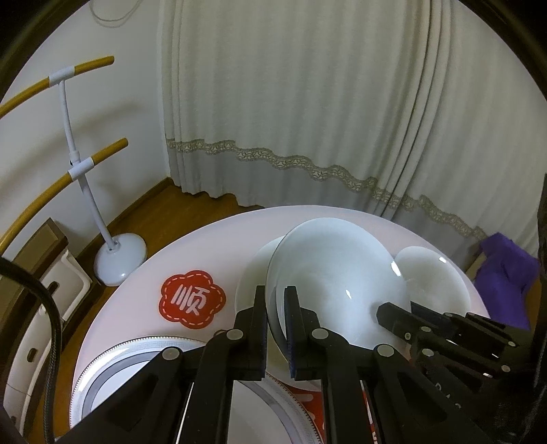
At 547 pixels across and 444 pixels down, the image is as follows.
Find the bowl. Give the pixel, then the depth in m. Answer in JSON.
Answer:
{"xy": [337, 287], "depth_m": 0.180}

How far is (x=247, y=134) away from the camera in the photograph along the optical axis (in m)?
0.98

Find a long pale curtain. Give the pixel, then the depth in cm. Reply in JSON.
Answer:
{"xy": [308, 102], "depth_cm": 77.7}

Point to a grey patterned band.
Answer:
(113, 365)

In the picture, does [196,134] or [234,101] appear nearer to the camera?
[234,101]

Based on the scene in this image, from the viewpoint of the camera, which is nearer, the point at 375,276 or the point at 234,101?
the point at 375,276

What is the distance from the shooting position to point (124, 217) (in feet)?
3.80

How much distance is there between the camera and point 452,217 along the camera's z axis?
0.81 metres

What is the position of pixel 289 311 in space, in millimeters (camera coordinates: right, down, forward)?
(8, 38, 104)

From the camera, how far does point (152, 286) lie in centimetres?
19.4

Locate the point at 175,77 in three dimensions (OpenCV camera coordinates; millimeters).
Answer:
(-490, -796, 794)

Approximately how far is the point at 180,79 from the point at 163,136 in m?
0.47

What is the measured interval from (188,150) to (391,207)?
43.95 inches

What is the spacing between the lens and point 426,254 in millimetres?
231

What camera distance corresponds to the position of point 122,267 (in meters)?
0.90

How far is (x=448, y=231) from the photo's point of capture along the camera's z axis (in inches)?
34.35

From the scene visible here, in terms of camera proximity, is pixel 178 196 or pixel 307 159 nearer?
pixel 307 159

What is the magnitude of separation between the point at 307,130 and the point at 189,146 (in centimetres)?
66.0

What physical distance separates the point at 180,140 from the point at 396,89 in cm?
110.7

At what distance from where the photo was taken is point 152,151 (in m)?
1.18
